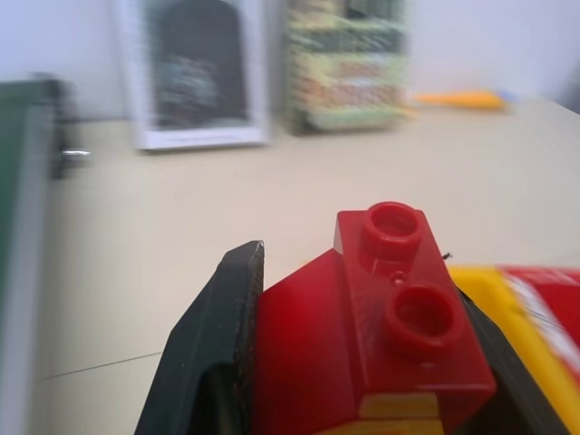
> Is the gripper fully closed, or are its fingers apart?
Apart, around an object
> The small red plastic toy block located at [393, 316] or the spot at [253, 18], which one's closer? Return JSON.
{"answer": "small red plastic toy block located at [393, 316]"}
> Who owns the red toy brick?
Can't tell from the photo
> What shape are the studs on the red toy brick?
Round, like short cylinders
